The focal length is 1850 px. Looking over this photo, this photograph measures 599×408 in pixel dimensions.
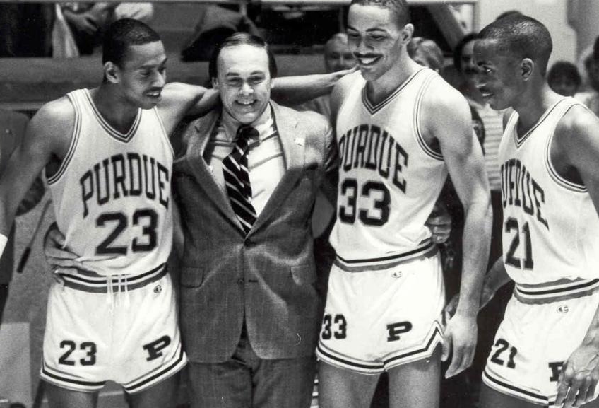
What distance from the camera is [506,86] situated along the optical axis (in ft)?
22.8

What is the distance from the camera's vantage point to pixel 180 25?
9.29 meters

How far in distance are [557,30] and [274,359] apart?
10.4 ft

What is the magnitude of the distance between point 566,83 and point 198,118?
115 inches

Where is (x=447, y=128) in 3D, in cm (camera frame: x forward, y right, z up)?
(684, 55, 28)

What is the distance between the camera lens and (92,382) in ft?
23.1

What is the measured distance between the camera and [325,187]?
7.63 metres

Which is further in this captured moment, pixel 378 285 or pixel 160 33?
pixel 160 33

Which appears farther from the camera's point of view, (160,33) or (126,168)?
(160,33)

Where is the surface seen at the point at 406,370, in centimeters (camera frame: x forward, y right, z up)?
(698, 40, -63)

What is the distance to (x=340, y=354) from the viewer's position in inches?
281

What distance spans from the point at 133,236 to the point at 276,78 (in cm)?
115

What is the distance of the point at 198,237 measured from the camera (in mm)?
7215

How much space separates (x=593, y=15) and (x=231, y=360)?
3.33 metres

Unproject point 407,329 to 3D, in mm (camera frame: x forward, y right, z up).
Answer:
(7001, 410, -473)

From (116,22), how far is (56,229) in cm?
86

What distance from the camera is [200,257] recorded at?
7.23 metres

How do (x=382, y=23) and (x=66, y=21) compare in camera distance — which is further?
(x=66, y=21)

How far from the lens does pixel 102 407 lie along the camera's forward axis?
31.0ft

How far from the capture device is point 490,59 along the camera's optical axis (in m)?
6.99

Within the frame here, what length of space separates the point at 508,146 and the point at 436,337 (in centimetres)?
80
